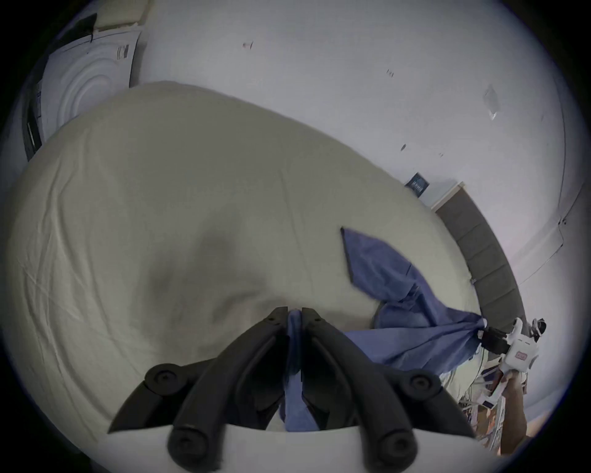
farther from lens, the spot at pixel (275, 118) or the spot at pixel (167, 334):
spot at pixel (275, 118)
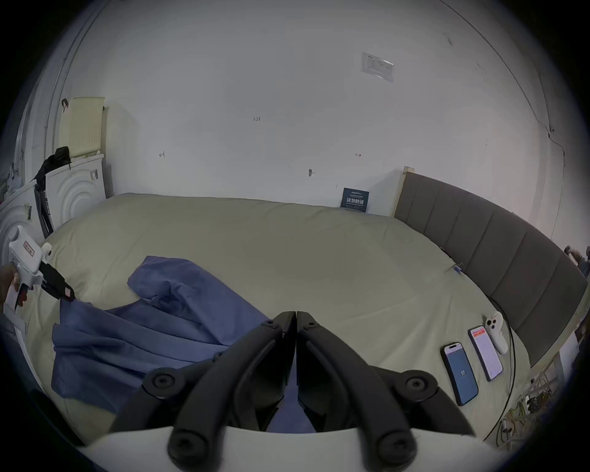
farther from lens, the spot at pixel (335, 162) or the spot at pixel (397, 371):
spot at pixel (335, 162)
